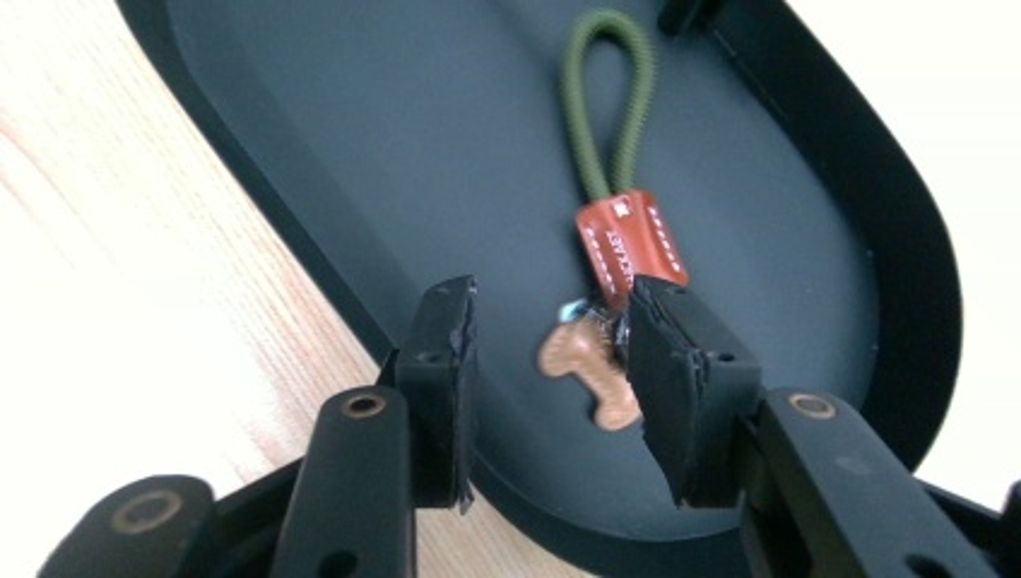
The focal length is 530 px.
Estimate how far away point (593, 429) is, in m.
0.168
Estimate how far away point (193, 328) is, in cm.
16.7
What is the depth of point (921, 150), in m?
0.181
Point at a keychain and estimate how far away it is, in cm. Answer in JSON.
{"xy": [620, 234], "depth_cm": 16.0}
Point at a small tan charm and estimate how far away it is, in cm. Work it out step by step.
Pixel: (591, 367)
Opposite edges: (564, 324), (606, 429)
Size in the image = √((606 - 564)² + (429 - 324)²) = 113 px
Physical size ≈ 3.6 cm
Depth = focal length × physical size / size in the image = 530 × 3.6 / 113 = 16.9 cm
